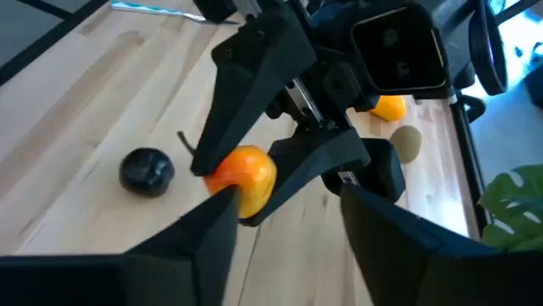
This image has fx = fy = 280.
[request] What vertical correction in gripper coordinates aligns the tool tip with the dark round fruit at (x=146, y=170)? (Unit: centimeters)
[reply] It's 6.8 cm down.
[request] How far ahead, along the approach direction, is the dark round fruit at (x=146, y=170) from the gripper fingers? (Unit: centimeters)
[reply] 17.6 cm forward.
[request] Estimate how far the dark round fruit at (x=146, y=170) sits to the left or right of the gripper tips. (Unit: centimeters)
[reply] From here, 14.5 cm to the left.
